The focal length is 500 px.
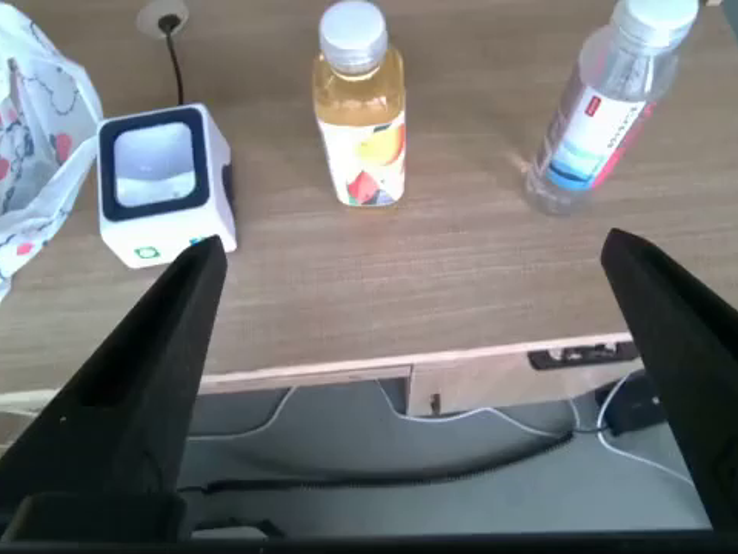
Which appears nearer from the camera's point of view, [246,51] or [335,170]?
[335,170]

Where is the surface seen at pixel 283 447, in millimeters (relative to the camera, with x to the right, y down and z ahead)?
(-181, 361, 1060)

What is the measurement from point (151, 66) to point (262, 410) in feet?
2.47

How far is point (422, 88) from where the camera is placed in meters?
0.51

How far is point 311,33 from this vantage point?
54.9 centimetres

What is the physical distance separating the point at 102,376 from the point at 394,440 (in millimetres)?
1044

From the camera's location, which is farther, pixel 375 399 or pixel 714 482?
pixel 375 399

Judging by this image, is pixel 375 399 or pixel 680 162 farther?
pixel 375 399

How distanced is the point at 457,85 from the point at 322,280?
0.25 m

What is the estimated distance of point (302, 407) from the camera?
1093mm

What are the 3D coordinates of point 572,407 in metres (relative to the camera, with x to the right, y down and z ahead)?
(0.447, 0.286, 1.089)

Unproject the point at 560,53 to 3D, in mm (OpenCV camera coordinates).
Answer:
(203, -238, 525)

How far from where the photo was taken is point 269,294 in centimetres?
42.7

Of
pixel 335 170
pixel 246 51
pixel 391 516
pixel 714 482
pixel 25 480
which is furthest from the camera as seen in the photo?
pixel 391 516

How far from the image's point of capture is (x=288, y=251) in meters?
0.44

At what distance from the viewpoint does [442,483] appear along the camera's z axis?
3.393ft

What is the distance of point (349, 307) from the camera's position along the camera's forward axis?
42.1cm

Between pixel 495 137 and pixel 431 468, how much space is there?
30.61 inches

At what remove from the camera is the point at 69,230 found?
467 millimetres

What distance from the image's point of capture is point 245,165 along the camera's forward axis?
48.2cm

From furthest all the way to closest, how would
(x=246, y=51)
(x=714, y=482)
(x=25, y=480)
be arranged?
1. (x=246, y=51)
2. (x=714, y=482)
3. (x=25, y=480)

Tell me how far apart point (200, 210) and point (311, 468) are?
2.585 ft

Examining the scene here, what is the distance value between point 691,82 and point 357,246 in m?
0.38
